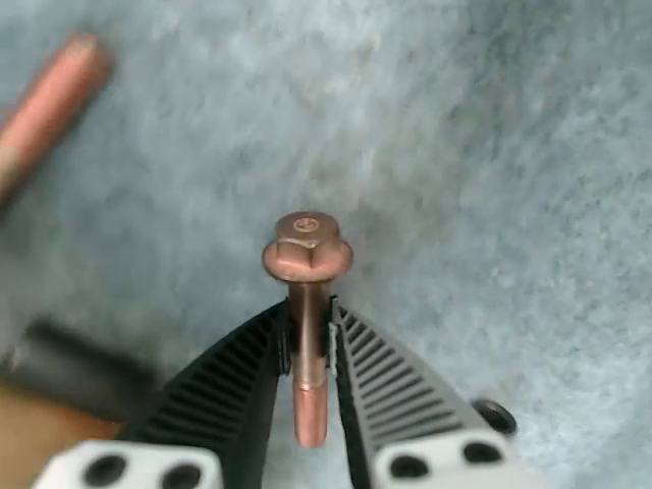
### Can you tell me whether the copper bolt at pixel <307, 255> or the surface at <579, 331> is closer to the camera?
the copper bolt at pixel <307, 255>

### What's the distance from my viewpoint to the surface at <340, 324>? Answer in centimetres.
11.5 cm

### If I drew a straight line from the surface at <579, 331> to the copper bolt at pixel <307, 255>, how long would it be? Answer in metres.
0.124 m

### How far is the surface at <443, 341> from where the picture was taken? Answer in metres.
0.159 m

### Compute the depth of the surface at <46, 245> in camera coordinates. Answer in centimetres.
10.9 cm

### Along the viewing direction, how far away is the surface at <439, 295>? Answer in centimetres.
14.7 cm

